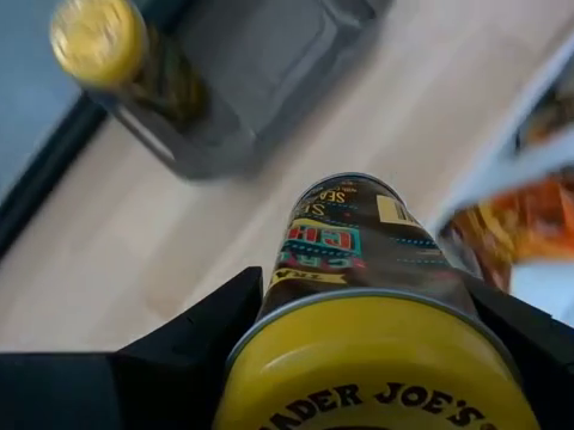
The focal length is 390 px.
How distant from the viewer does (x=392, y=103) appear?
11.60 inches

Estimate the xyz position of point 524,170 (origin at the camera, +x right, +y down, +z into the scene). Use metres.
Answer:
(0.176, -0.033, 0.277)

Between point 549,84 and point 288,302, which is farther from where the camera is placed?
point 549,84

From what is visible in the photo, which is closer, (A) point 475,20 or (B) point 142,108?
(B) point 142,108

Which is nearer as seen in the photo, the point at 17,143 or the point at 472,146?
the point at 472,146

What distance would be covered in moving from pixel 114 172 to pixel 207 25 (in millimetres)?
142

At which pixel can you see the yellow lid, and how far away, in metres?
(379, 376), 0.051 metres

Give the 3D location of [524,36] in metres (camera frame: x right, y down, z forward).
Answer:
(0.178, -0.134, 0.281)

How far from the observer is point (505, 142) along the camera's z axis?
0.915 ft

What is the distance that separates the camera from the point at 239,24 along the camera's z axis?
312 millimetres

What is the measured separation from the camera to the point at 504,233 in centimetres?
25.7

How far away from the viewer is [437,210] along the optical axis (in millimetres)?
286

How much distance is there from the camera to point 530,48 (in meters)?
0.281

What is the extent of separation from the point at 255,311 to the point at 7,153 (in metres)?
0.342

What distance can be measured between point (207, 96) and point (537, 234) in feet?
0.874

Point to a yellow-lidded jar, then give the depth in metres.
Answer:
(352, 239), 0.084 metres

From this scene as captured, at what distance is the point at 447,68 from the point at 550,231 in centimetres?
14.0

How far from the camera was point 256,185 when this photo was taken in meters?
0.309

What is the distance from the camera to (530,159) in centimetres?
27.7
